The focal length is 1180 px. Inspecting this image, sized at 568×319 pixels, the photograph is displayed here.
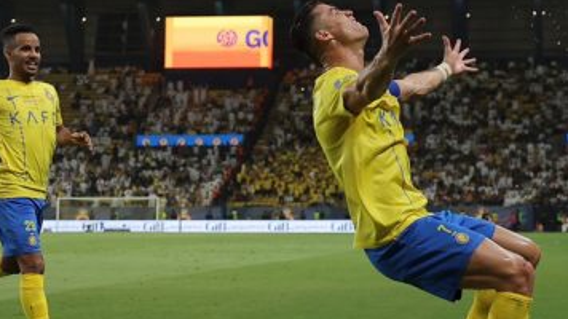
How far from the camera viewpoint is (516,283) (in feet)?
18.2

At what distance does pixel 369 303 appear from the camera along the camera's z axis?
13785 millimetres

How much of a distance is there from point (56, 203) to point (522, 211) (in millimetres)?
19432

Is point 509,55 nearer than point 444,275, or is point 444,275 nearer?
point 444,275

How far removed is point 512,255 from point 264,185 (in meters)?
47.4

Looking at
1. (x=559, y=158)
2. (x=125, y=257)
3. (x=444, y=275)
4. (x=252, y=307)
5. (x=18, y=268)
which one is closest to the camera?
(x=444, y=275)

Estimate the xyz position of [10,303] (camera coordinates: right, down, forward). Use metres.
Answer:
(-3.19, 1.68, 14.00)

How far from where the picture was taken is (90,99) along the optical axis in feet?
195

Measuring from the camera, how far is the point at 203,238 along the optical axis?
3845 cm

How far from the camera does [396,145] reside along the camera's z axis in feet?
19.0

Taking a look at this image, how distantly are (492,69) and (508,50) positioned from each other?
1.81m

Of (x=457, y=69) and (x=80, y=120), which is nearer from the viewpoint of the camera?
(x=457, y=69)

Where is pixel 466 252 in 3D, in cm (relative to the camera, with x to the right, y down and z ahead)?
(86, 44, 557)

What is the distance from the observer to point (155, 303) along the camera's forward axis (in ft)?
46.0

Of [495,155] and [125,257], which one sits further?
[495,155]

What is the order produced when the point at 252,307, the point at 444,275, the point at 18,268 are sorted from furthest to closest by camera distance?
the point at 252,307, the point at 18,268, the point at 444,275

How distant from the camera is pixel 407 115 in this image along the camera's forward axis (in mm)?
55210

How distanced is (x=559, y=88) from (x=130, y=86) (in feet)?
70.0

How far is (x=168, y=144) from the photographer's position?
185 ft

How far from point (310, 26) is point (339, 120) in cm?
60

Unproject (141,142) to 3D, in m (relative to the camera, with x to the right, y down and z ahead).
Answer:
(-6.78, -0.81, 56.58)

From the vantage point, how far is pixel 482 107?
2200 inches

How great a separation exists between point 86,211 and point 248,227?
7100 millimetres
